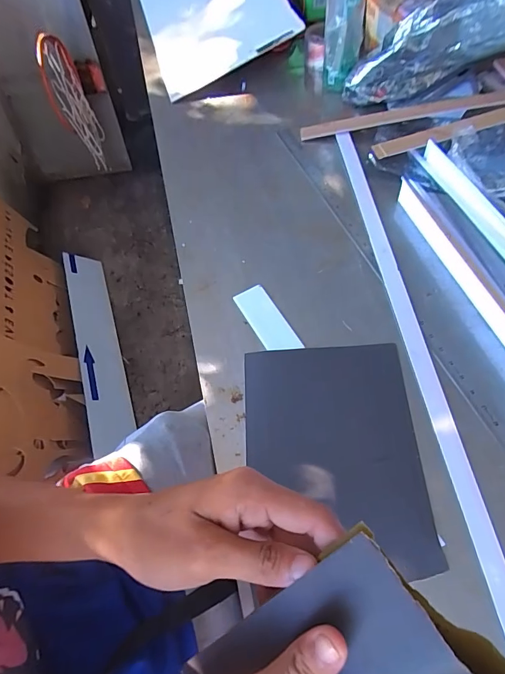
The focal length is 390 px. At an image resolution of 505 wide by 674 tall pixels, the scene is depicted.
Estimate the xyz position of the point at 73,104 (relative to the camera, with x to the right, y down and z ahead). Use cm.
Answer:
(-79.0, -102.2, 191.3)

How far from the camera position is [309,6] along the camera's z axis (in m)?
1.077

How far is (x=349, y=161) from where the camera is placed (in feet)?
2.626

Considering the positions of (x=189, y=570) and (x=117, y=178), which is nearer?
(x=189, y=570)

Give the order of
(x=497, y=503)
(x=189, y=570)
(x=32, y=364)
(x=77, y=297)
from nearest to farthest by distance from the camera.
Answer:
(x=189, y=570)
(x=497, y=503)
(x=32, y=364)
(x=77, y=297)

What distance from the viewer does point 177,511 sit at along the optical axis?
0.625 feet

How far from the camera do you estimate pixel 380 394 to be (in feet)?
1.755

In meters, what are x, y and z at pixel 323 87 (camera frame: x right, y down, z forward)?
(0.164, -0.558, 0.935)

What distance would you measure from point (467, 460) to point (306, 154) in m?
0.664

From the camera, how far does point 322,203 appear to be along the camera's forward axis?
2.475 ft

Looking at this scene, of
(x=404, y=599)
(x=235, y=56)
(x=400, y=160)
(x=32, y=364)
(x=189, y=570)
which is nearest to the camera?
(x=404, y=599)

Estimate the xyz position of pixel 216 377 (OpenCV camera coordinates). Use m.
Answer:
(-0.052, 0.063, 0.580)

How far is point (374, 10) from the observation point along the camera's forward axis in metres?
0.890

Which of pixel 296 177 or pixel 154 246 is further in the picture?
pixel 154 246

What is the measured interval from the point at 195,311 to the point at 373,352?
0.285 m

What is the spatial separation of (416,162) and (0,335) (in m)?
1.233

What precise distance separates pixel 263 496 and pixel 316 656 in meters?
0.071

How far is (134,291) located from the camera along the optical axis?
1.761 metres

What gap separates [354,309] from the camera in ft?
2.018

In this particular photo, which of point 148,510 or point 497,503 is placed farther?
point 497,503

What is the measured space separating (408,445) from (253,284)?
1.156 feet

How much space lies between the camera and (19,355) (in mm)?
1274

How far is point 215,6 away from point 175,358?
41.40 inches
